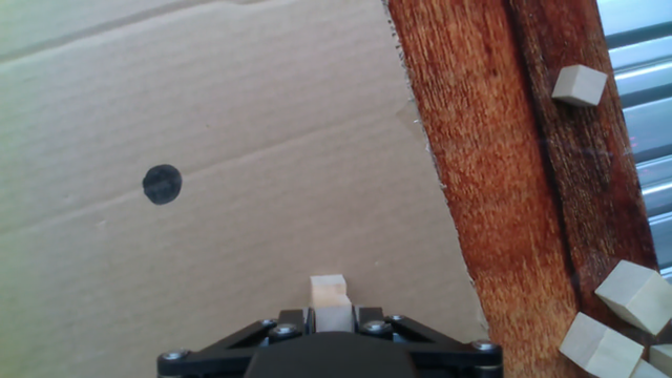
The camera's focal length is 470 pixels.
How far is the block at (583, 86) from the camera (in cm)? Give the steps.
Physical span ~ 2.7 cm
Edge pixels: (558, 78), (602, 93)
Span in the image = sqrt((602 - 558)**2 + (93 - 78)**2) = 46 px
Depth = focal length * physical span / span in the image = 470 * 2.7 / 46 = 27.6 cm
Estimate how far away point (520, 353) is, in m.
0.32
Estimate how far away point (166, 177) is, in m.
0.27
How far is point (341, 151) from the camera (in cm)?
28.4
